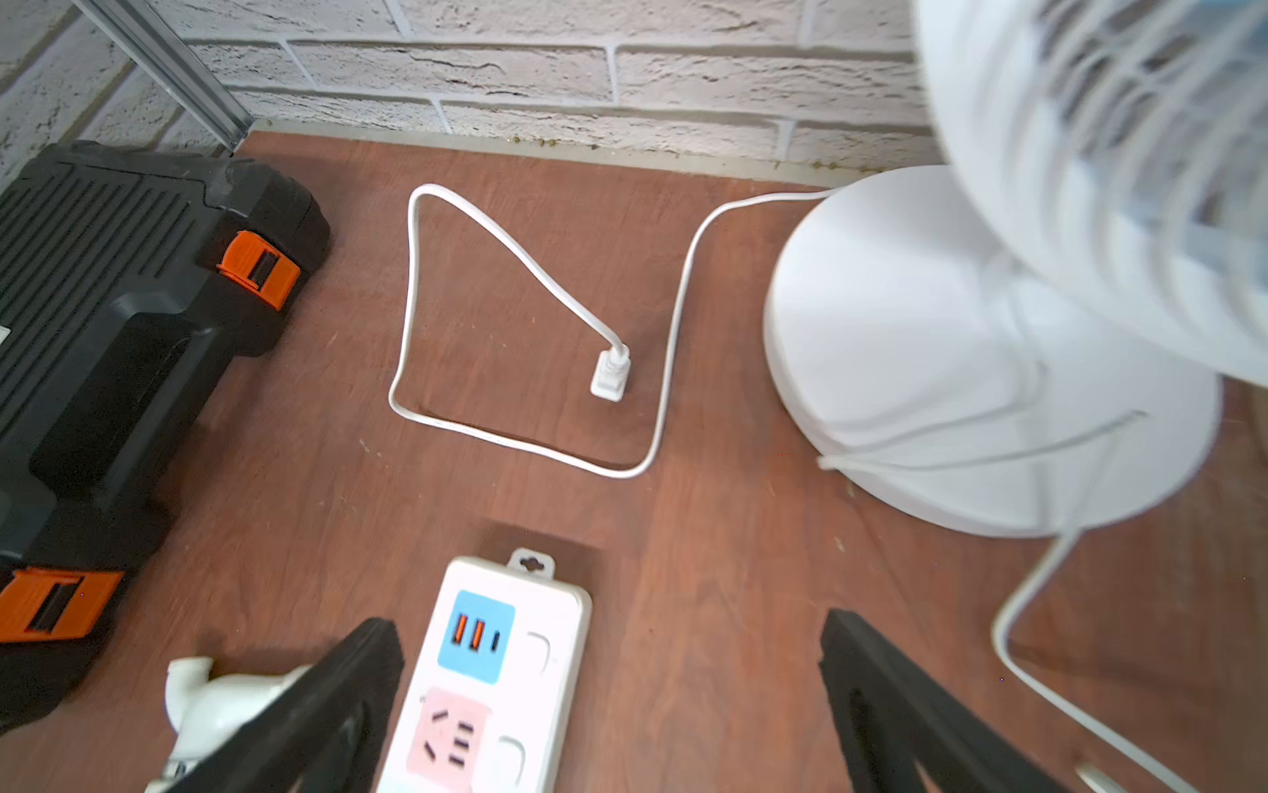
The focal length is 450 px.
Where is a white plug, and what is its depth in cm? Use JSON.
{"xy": [611, 373], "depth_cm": 26.6}
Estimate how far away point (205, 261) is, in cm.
30.6
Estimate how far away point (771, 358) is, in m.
0.266
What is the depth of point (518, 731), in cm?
20.8
